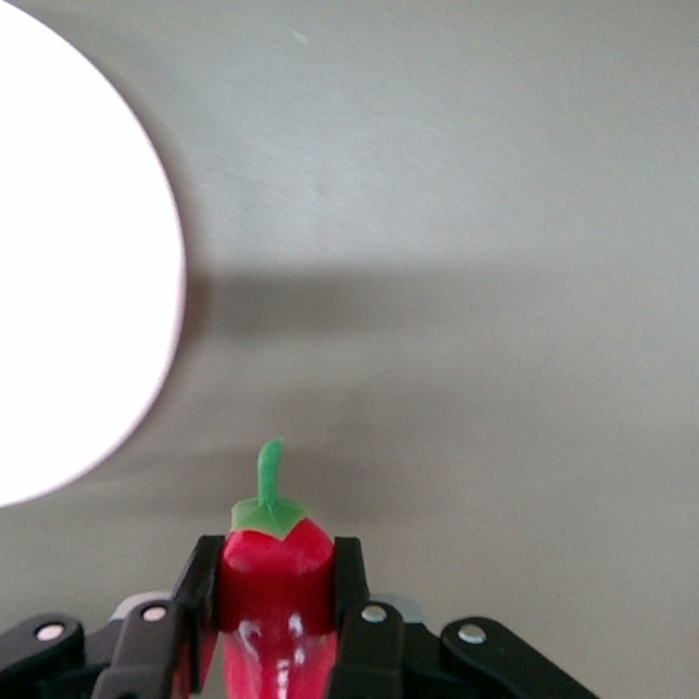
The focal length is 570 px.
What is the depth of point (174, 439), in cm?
25.1
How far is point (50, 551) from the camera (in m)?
0.260
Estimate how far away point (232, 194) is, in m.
0.230
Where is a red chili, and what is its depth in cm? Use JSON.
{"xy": [277, 557], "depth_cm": 13.7}
